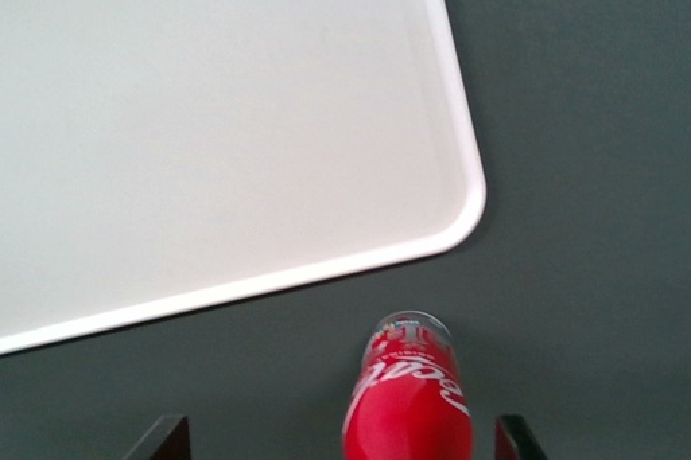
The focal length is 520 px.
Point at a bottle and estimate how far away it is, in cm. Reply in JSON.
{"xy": [407, 428], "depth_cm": 17.3}
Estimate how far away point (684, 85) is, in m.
0.289
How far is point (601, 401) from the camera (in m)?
0.313
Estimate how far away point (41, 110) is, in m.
0.313
